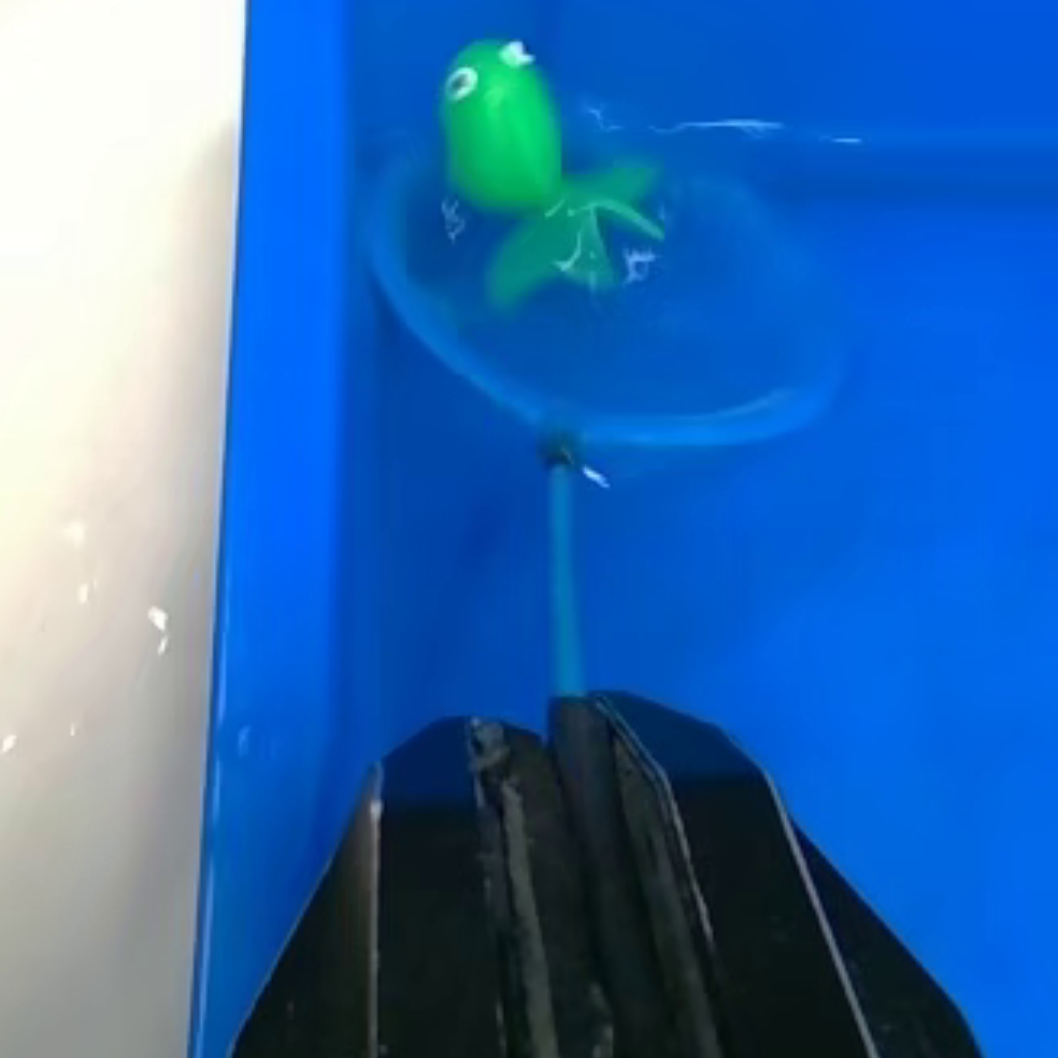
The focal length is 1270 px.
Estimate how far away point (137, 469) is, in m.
0.214
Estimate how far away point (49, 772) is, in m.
0.193
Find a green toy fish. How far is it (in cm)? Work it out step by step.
Pixel: (504, 159)
Edge pixels: (507, 43), (591, 290)
Span in pixels = sqrt((591 - 507)^2 + (290 - 43)^2) = 261 px
Actual span: about 3.6 cm
Distance = focal length * actual span / span in pixels = 1270 * 3.6 / 261 = 17.5 cm
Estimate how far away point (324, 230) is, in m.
0.121
